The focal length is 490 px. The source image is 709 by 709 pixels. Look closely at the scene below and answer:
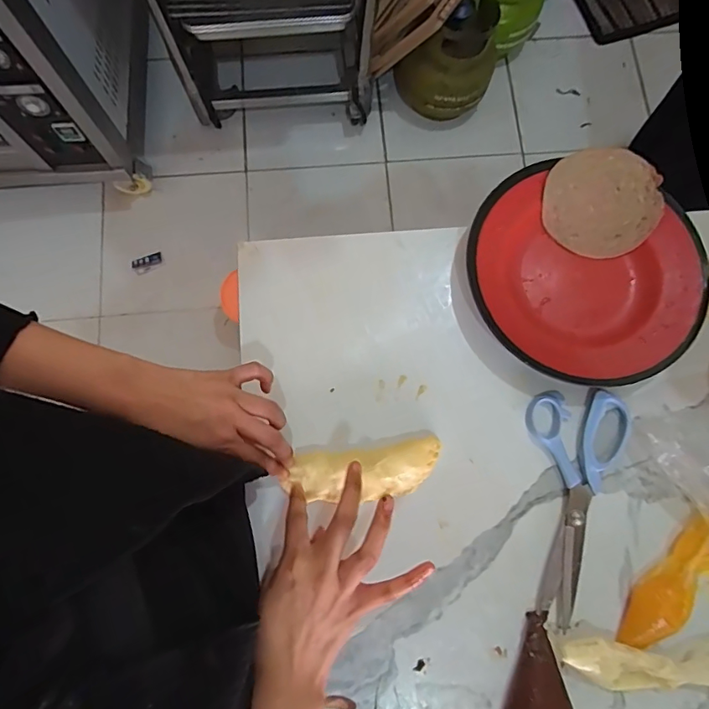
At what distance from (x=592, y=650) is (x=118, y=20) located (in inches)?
60.39

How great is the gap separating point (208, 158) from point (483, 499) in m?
1.355

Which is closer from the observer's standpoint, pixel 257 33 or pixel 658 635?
pixel 658 635

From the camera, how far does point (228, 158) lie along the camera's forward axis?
1.442 meters

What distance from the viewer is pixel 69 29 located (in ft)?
3.256

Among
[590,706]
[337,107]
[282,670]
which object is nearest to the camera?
[282,670]

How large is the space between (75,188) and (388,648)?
147.8 cm

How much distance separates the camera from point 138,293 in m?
1.343

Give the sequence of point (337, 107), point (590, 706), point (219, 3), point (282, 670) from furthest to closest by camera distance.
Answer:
point (337, 107), point (219, 3), point (590, 706), point (282, 670)

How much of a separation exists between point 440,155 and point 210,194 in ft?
2.233

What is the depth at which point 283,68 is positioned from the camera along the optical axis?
152.8 centimetres

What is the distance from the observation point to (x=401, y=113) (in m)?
1.479

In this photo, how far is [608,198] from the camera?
0.461 meters

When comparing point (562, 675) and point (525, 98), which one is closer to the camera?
point (562, 675)

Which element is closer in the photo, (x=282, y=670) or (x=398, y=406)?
(x=282, y=670)

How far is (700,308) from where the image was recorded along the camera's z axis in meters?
0.430

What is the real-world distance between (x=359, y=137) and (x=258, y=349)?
1.190 m

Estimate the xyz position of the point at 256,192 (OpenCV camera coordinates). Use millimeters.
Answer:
(-288, -475, 1424)

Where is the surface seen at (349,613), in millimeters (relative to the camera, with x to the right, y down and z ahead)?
(-3, 176, 330)

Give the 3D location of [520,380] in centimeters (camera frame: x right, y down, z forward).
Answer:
(15.0, 2.3, 44.2)

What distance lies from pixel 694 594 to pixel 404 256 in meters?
0.371

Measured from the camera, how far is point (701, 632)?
399 mm

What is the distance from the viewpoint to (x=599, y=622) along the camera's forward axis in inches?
15.64
